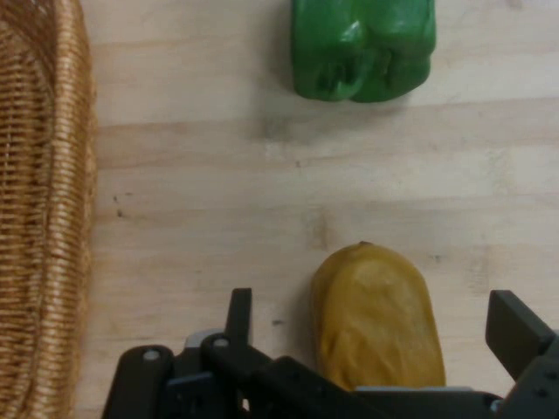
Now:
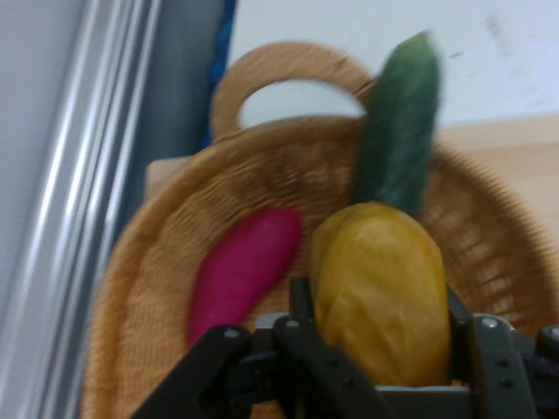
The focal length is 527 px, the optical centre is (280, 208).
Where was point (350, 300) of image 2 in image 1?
moved
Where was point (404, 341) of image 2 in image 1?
moved
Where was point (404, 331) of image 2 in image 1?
moved
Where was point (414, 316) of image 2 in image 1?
moved
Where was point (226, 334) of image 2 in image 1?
on the gripper
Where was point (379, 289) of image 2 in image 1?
moved
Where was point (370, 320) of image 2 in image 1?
moved
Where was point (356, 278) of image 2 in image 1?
moved
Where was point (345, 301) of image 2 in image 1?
moved
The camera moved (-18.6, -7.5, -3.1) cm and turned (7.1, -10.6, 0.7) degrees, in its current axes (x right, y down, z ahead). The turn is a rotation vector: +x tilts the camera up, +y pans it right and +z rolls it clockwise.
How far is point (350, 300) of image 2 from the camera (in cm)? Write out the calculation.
Same point in image 1: it moved, so can't triangulate
Estimated depth: about 14.0 cm
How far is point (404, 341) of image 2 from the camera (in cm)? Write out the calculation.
Same point in image 1: it moved, so can't triangulate
Estimated depth: about 13.5 cm
